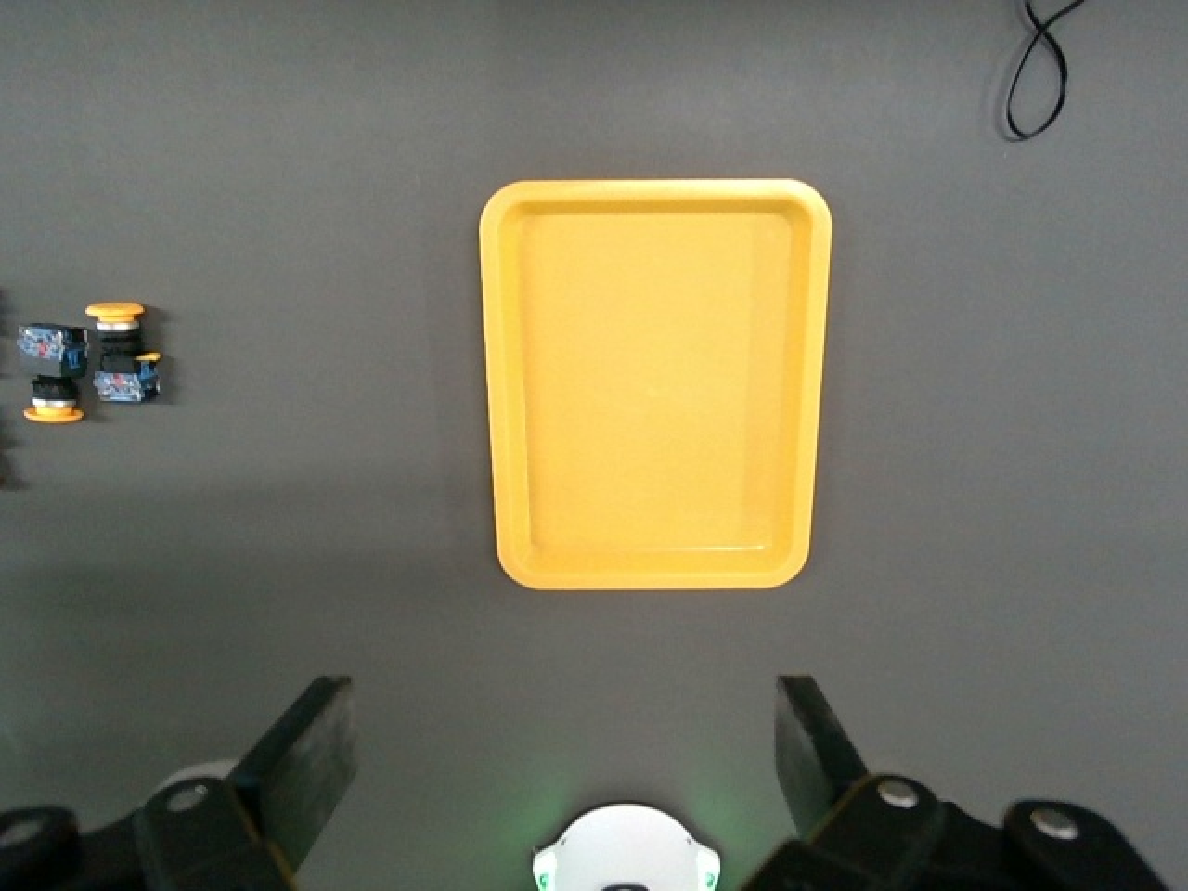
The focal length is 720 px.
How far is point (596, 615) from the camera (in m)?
0.66
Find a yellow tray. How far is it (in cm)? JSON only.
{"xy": [654, 307], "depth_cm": 58.1}
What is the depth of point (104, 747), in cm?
71.2
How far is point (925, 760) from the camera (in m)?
0.70
